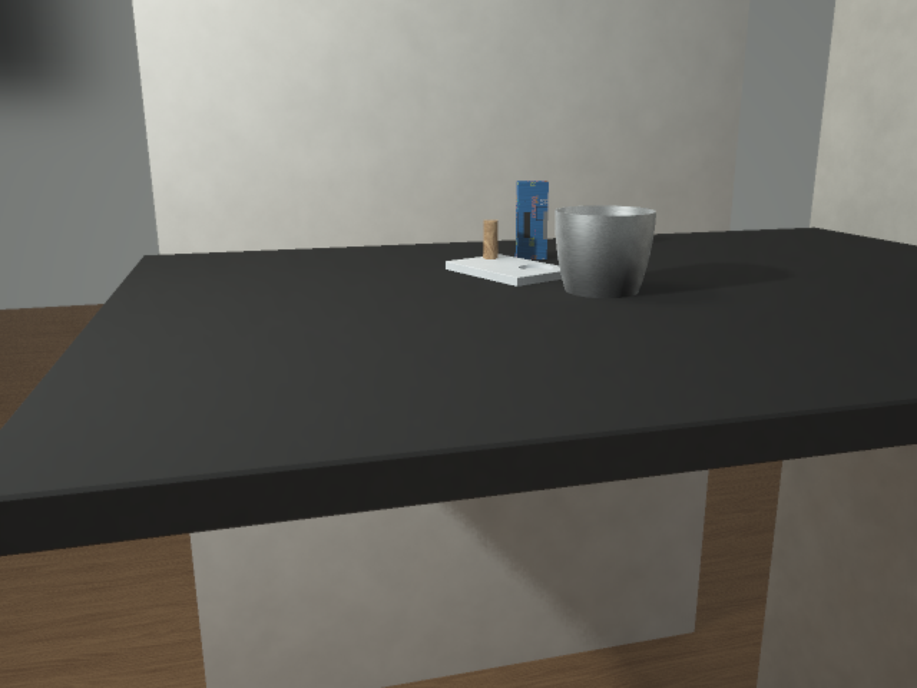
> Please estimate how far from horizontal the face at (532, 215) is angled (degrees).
90
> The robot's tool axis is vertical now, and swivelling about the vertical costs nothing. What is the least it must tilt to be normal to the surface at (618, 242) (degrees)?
84
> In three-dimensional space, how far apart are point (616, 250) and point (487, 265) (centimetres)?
18
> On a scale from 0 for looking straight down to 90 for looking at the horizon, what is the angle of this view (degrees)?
74
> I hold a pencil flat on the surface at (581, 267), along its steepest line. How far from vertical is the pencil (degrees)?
11
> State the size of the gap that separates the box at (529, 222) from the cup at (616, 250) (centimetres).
14
